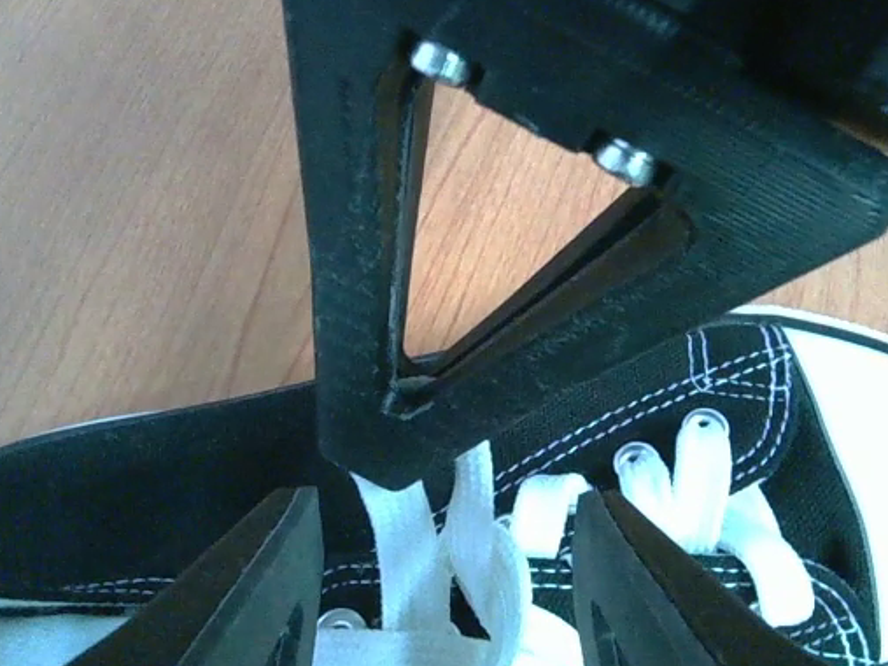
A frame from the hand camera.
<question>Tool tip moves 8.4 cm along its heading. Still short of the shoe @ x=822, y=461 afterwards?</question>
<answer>no</answer>
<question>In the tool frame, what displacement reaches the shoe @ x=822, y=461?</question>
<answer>right 7.8 cm, down 2.1 cm, forward 4.1 cm</answer>
